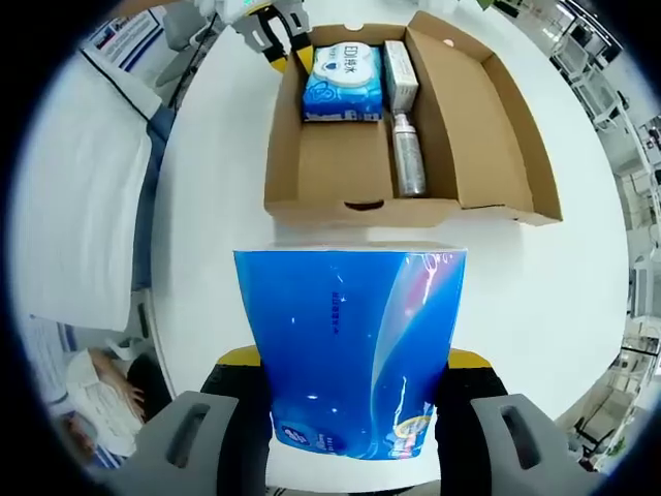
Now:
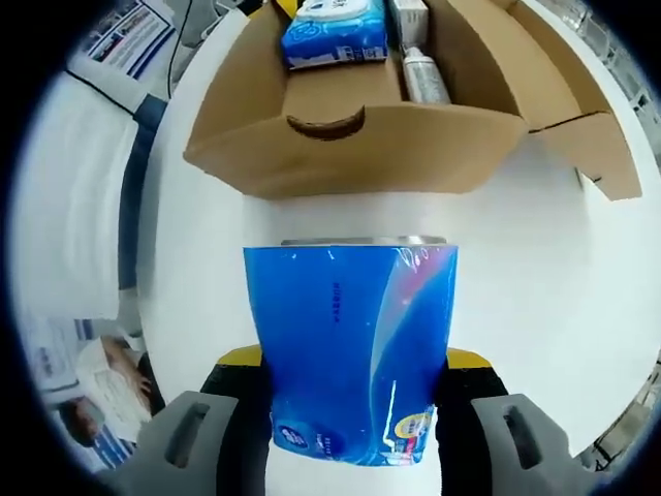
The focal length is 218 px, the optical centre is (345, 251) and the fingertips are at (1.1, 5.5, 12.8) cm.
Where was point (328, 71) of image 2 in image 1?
[334, 126]
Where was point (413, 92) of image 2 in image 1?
[399, 159]
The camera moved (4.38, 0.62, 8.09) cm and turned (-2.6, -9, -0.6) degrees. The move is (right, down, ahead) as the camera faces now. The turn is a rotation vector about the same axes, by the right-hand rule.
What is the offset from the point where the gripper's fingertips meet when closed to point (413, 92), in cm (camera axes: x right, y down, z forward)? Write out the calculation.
Match in image 1: (399, 159)
Lens distortion: too large to triangulate
Depth ≈ 12.2 cm
Right of the camera ≈ 4.9 cm
Down from the camera ≈ -11.6 cm
Offset = (right, down, depth) - fingertips = (4.9, -11.6, 12.2) - (1.1, 5.5, 12.8) = (3.8, -17.1, -0.6) cm
Between the fingers? no
